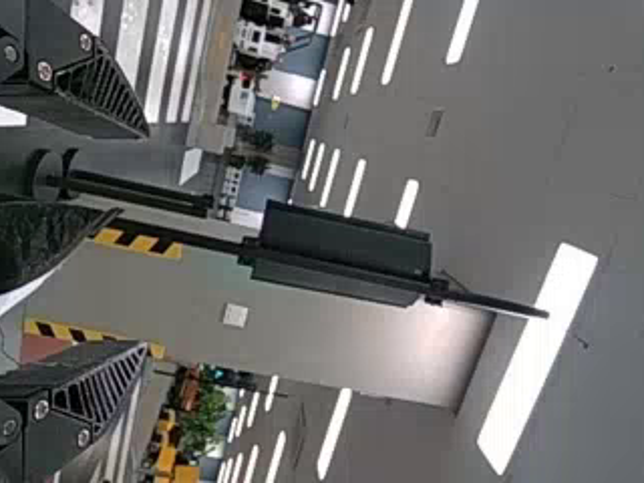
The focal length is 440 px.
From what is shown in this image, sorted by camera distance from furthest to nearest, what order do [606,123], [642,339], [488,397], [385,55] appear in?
1. [385,55]
2. [488,397]
3. [606,123]
4. [642,339]

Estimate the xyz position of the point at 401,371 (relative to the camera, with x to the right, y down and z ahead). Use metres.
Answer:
(0.466, 0.770, 2.614)

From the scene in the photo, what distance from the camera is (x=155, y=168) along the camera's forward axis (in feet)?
14.63

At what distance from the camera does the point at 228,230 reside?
2579 millimetres

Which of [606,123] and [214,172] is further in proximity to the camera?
[214,172]

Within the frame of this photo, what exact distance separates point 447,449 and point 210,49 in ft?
18.82

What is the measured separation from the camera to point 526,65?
289.7cm

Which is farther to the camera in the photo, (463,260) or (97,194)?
(463,260)

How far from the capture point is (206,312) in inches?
93.04

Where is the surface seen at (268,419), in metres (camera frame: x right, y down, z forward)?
(-1.021, 3.378, 8.206)

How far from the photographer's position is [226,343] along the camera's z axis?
2429mm

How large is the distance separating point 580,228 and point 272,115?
7.07 m

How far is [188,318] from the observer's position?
2.36 meters

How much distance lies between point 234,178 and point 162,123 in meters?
4.01

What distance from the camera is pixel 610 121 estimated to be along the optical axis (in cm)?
212.1

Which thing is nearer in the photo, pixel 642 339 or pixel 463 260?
pixel 642 339

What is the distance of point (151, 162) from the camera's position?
4.22 m

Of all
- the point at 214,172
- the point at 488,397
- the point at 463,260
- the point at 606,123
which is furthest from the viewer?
the point at 214,172

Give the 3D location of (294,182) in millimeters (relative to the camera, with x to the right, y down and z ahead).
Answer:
(-559, -1195, 8732)

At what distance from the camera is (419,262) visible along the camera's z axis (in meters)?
1.78

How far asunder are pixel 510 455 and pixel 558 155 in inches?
62.77

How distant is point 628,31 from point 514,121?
2.680 ft

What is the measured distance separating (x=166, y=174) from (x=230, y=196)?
3.42 m
